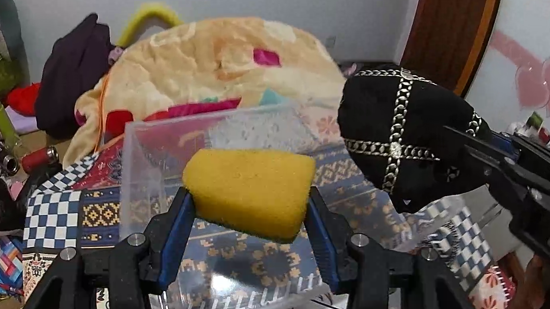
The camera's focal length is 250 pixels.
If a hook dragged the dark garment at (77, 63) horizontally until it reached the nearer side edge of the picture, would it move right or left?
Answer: Left.
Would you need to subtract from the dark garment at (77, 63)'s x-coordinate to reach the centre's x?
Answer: No.
